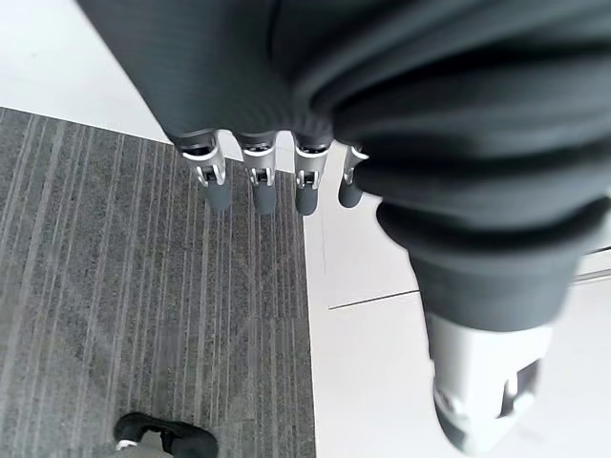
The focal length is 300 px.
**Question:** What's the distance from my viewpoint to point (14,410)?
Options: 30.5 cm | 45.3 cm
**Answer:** 45.3 cm

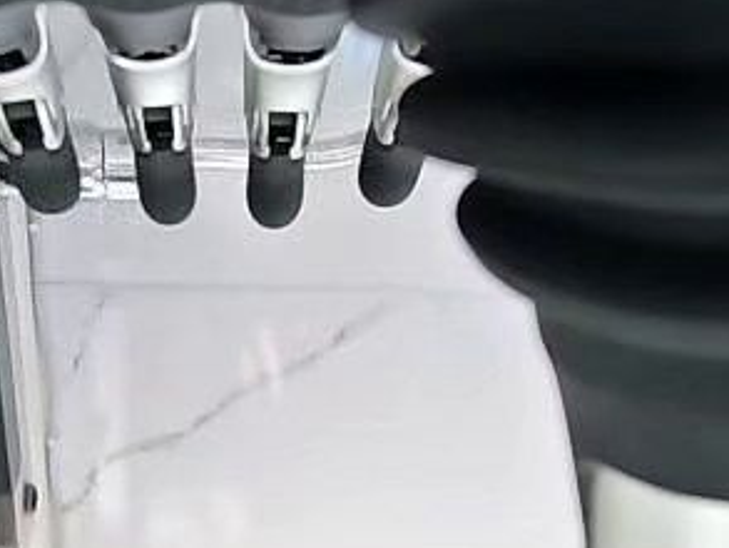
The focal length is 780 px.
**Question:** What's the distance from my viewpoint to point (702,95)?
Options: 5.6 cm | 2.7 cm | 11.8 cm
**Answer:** 5.6 cm

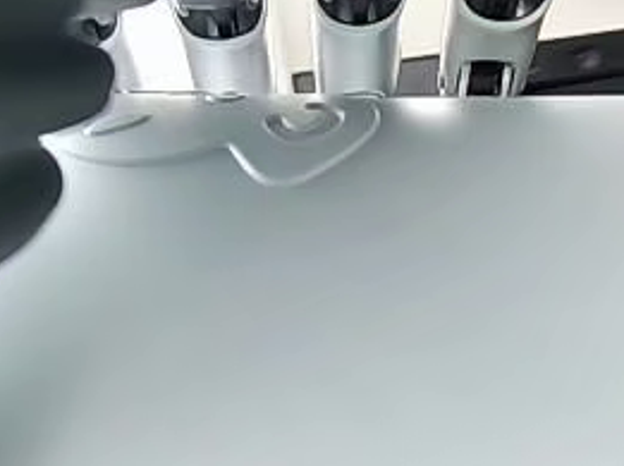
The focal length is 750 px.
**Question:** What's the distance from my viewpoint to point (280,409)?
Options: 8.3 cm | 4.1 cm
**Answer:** 8.3 cm

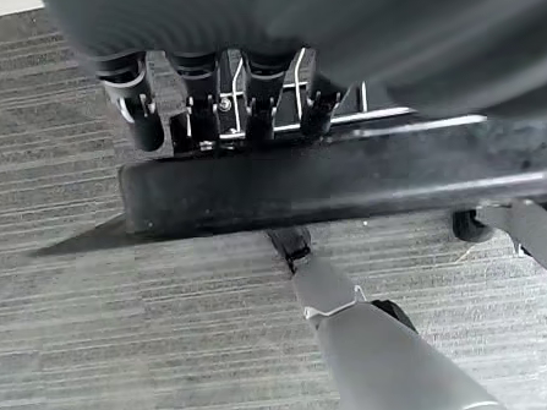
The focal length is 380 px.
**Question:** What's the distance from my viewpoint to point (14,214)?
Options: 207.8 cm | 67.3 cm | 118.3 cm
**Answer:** 67.3 cm

